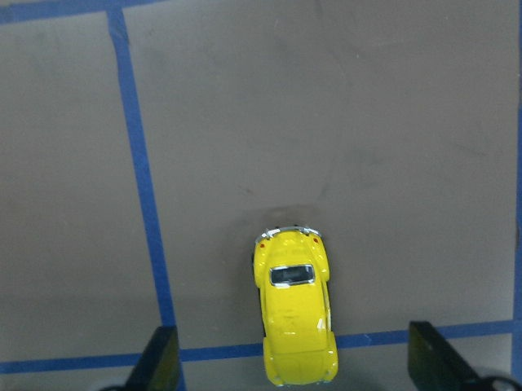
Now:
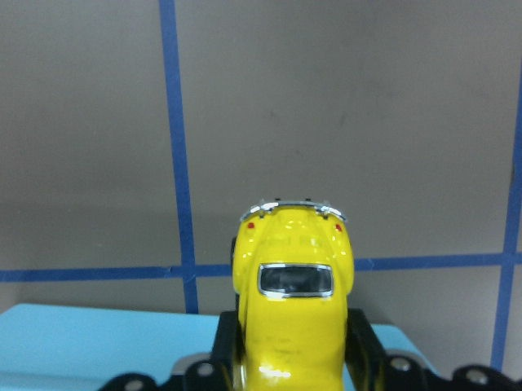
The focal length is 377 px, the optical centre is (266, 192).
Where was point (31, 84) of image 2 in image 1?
out of view
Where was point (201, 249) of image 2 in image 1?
[186, 333]
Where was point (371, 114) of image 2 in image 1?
[354, 184]
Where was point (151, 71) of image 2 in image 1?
[117, 156]
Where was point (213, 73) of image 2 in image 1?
[182, 154]
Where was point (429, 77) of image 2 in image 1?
[414, 141]
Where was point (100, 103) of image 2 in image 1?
[69, 192]
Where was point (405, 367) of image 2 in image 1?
on the gripper
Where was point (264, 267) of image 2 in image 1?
moved
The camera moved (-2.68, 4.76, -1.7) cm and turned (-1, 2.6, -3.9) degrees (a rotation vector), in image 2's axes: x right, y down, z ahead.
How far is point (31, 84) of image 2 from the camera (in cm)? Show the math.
Same point in image 1: out of view, so can't triangulate
Estimated depth ~ 25.5 cm
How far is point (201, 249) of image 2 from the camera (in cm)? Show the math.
Same point in image 1: (186, 333)
Lens distortion: small
Without the rotation = (186, 333) rotated by (1, -2.6, 3.9) degrees = (159, 321)
Parallax in y = 321 - 249 = 72 px
Pixels from centre = 321 - 192 = 129 px
Depth = (focal length * move down - pixels from centre * move ahead) / parallax = (377 * 4.76 - 129 * (-1.7)) / 72 = (1794.52 - (-219.3)) / 72 = 2013.82 / 72 = 28.0 cm
